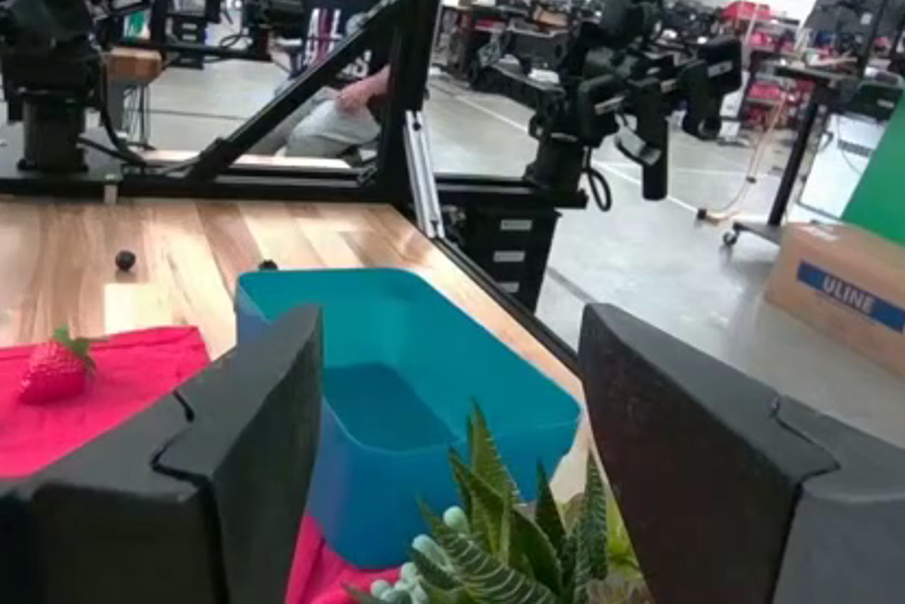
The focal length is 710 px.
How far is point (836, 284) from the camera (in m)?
2.94
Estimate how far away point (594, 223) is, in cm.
388.8
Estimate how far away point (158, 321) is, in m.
0.50
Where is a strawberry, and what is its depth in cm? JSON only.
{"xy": [59, 360], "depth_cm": 39.4}
